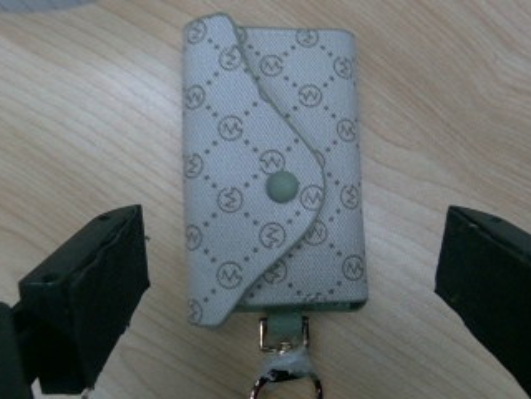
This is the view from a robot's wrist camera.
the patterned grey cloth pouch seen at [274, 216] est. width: 6 cm
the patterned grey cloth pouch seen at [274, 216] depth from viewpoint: 11 cm
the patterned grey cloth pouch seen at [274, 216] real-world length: 10 cm
